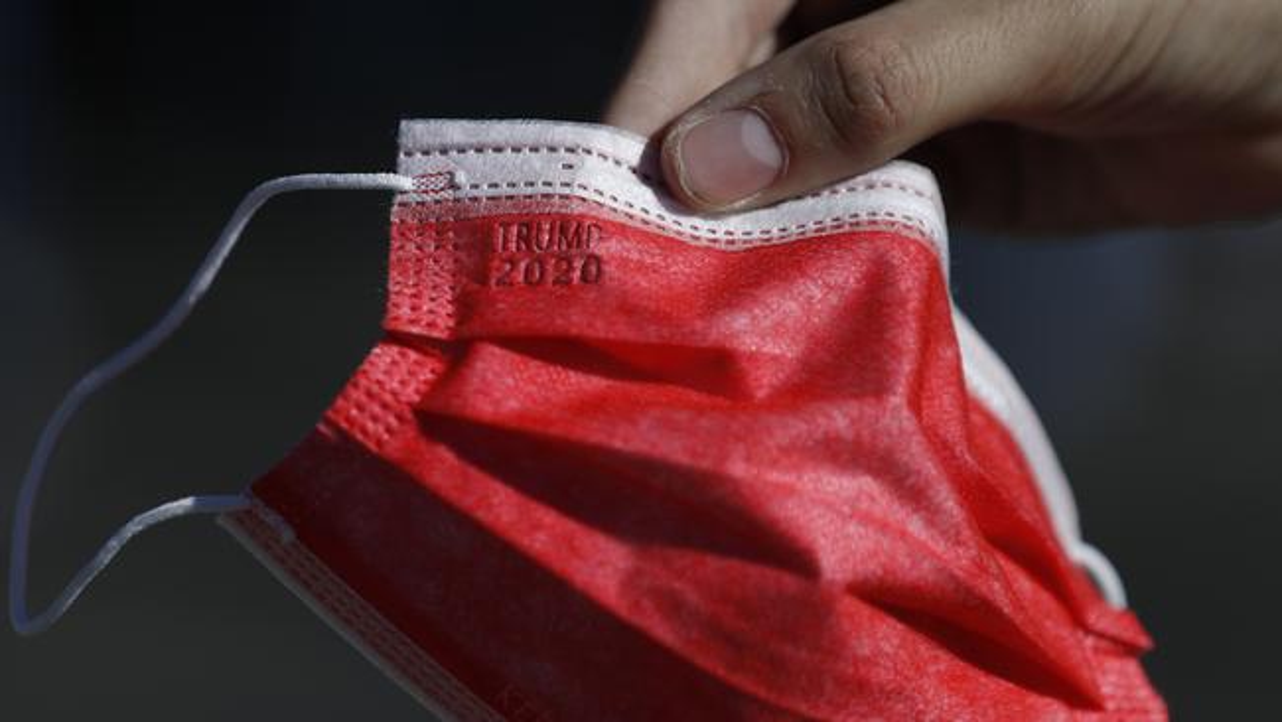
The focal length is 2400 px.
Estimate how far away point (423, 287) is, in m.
0.335
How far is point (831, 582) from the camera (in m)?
0.318
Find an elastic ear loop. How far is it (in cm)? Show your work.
Position in the image: (127, 363)
Edges: (12, 624), (308, 174)
Span in pixels = √((308 - 12)² + (624 - 174)²) = 539 px
Real span ≈ 7.5 cm
Distance from the camera = focal length · real span / span in pixels = 2400 · 7.5 / 539 = 33.4 cm
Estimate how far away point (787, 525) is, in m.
0.317
